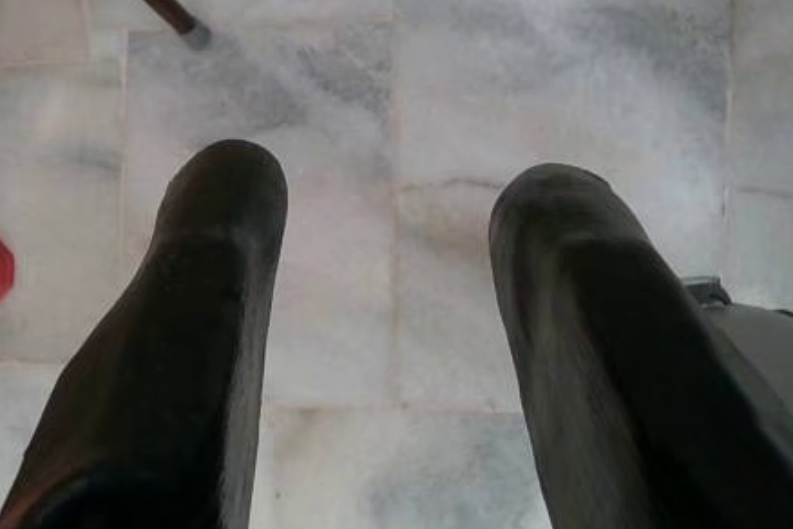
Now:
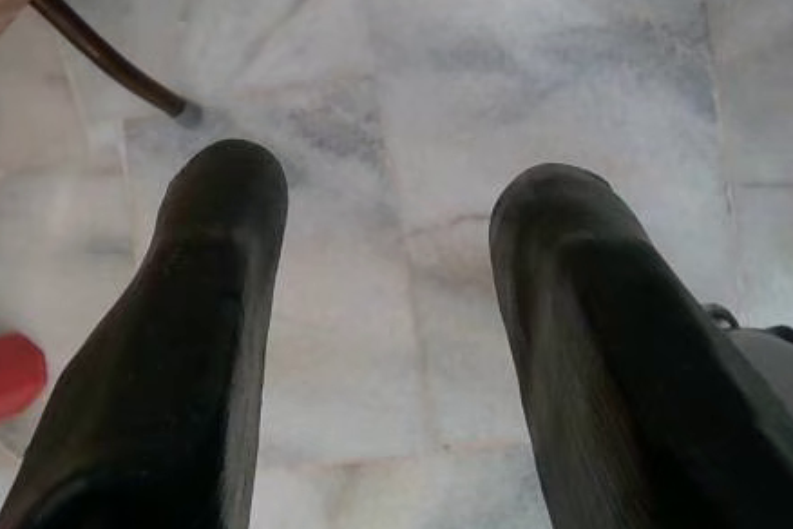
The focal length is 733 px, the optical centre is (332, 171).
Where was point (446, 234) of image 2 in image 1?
[438, 194]
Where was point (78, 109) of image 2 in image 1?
[84, 14]
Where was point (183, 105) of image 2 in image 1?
[193, 25]
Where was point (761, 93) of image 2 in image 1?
[774, 99]
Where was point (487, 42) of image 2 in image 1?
[510, 8]
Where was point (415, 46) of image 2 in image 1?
[437, 0]
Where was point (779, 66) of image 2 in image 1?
out of view
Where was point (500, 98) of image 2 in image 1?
[514, 66]
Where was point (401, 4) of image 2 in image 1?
out of view
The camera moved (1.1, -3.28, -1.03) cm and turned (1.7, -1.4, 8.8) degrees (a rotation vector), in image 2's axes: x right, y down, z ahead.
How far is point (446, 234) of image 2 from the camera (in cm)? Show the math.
In image 1: (438, 194)
Lens distortion: small
With the camera's turn undone = (438, 194) rotated by (-1.7, 1.4, -8.8) degrees = (460, 198)
Parallax in y = 198 − 234 = -36 px
Pixels from centre = 198 − 171 = 27 px
Depth = (focal length × move down − pixels from centre × move ahead) ÷ parallax = (733 × (-3.28) − 27 × (-1.03)) ÷ (-36) = (-2404.24 − (-27.81)) ÷ (-36) = -2376.43 ÷ (-36) = 66.0 cm
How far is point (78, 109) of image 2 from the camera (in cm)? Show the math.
In image 1: (84, 14)
Lens distortion: small
With the camera's turn undone = (84, 14) rotated by (-1.7, 1.4, -8.8) degrees = (86, 76)
Parallax in y = 76 − 109 = -33 px
Pixels from centre = 76 − 171 = -95 px
Depth = (focal length × move down − pixels from centre × move ahead) ÷ parallax = (733 × (-3.28) − (-95) × (-1.03)) ÷ (-33) = (-2404.24 − 97.85) ÷ (-33) = -2502.09 ÷ (-33) = 75.8 cm
